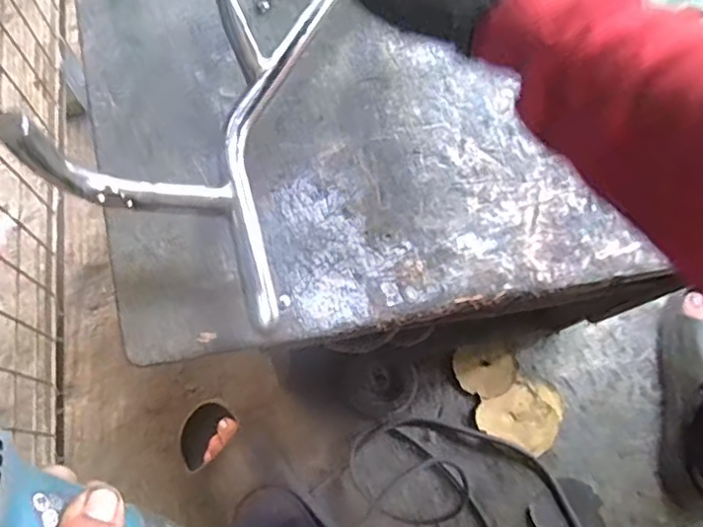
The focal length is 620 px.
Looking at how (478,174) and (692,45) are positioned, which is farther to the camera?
(478,174)

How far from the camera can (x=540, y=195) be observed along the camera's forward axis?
50.0cm

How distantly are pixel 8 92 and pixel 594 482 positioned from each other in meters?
0.876

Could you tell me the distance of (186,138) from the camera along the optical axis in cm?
49.3

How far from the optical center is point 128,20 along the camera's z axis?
512 mm

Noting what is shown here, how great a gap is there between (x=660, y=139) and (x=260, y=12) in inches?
13.58

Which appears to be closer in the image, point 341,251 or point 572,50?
point 572,50

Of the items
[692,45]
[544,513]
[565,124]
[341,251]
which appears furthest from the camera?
[544,513]

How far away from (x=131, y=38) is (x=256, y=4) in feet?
0.370

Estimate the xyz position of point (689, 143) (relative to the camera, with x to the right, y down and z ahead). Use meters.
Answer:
(0.156, -0.057, 0.311)

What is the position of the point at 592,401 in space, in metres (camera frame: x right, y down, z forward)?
(0.320, 0.184, 0.903)

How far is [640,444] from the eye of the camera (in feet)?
2.937

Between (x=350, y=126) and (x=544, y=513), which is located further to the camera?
(x=544, y=513)

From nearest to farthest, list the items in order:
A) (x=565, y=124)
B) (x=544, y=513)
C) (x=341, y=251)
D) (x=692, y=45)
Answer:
1. (x=692, y=45)
2. (x=565, y=124)
3. (x=341, y=251)
4. (x=544, y=513)

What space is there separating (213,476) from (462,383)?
0.354 metres

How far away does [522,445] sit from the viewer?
870mm

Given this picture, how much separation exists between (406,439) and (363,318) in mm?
445

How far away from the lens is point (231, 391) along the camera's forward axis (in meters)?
0.863

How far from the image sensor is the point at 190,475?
779mm

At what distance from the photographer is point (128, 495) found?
81.8 cm

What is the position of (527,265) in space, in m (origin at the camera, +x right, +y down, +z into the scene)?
(0.129, 0.001, 0.486)

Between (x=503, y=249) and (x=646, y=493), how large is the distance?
55.6 cm

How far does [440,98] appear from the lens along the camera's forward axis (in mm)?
514
